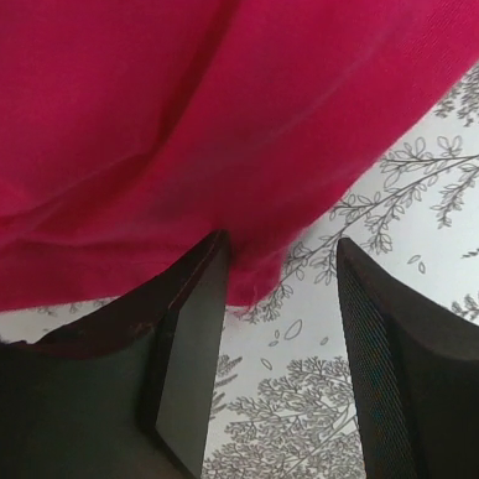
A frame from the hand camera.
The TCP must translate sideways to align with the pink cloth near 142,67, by 1.2 in to the left.
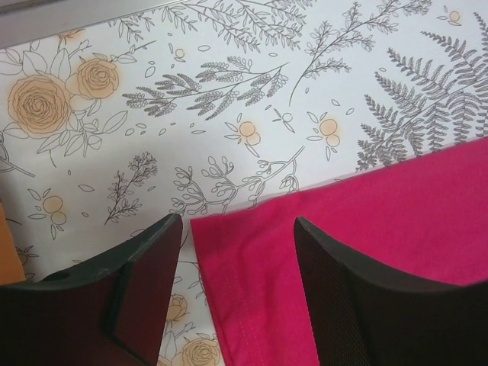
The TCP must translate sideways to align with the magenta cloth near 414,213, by 5.1 in to the right.
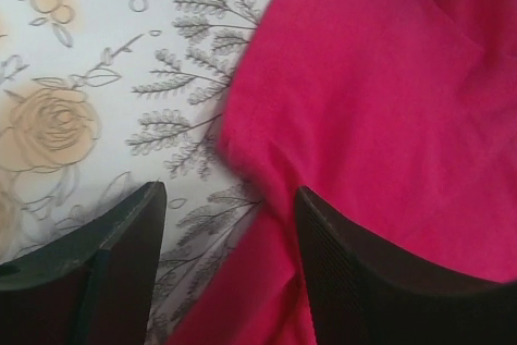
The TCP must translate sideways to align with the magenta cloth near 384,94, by 3.1 in to the right.
